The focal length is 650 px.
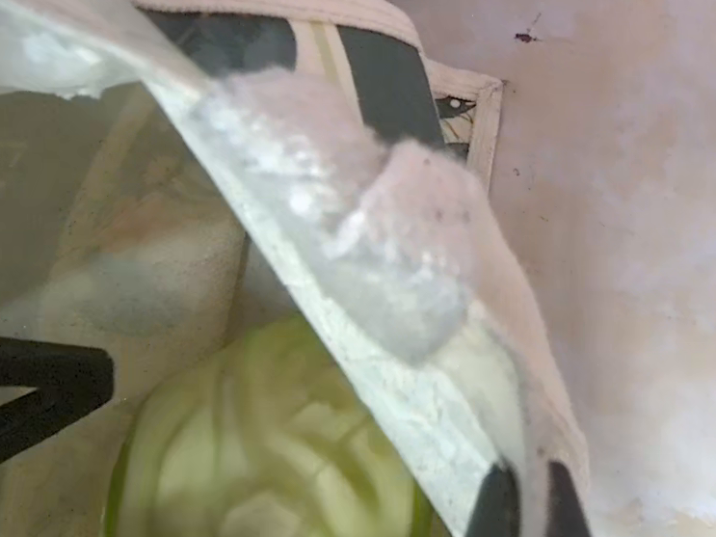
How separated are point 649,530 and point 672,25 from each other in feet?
0.621

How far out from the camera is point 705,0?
237mm

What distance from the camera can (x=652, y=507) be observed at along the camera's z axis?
0.804 ft

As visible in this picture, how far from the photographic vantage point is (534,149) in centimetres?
27.2

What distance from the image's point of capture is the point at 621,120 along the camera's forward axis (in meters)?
0.254

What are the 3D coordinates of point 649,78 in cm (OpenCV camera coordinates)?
(12.2, -7.4, 24.8)

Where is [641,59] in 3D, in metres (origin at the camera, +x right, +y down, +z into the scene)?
(0.120, -0.083, 0.250)

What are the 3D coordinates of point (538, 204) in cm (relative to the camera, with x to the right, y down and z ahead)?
(7.7, -2.5, 27.1)

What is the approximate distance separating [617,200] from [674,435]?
0.088m

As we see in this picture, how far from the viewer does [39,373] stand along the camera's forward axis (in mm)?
208

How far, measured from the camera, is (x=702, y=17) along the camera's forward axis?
23.8 centimetres

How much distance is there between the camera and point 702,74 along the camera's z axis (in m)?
0.238

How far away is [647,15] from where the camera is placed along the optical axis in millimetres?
249

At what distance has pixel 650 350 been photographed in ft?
0.809

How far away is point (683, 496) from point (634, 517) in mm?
20

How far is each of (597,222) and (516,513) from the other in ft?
0.638
